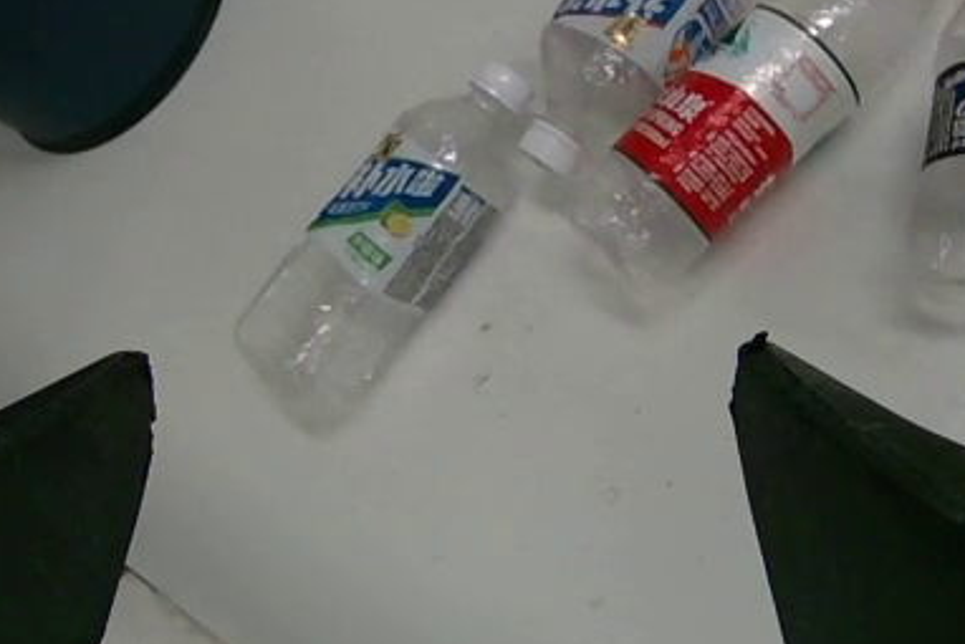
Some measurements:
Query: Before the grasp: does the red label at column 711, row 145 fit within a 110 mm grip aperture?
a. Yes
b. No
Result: a.
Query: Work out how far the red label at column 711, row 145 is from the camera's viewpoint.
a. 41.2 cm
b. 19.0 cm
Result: a.
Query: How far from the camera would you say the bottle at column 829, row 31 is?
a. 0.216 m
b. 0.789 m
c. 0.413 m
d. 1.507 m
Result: c.
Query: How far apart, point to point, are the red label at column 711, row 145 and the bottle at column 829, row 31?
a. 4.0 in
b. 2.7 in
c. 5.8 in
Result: b.
